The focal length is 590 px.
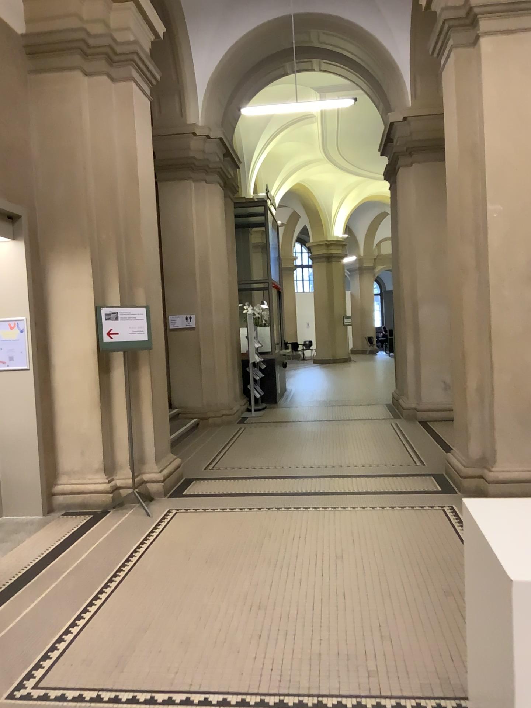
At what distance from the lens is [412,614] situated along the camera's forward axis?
10.3 feet

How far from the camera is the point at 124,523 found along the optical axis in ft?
15.8

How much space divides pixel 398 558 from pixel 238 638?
133cm

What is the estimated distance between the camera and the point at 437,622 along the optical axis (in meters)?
3.03

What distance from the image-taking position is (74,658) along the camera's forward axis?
9.36ft

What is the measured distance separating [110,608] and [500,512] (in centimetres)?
248

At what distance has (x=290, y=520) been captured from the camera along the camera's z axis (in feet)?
15.4

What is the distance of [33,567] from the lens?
3.97 metres

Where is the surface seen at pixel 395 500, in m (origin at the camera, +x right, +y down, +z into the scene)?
(1.08, 1.24, 4.94)

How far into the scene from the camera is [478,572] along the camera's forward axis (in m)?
1.61

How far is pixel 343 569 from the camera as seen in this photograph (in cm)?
374

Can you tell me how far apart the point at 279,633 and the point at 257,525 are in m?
1.59

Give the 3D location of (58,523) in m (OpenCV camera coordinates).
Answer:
(-1.74, 1.43, 4.93)

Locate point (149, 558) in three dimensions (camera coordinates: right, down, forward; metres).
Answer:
(-0.80, 1.41, 4.04)

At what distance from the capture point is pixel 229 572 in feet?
12.4
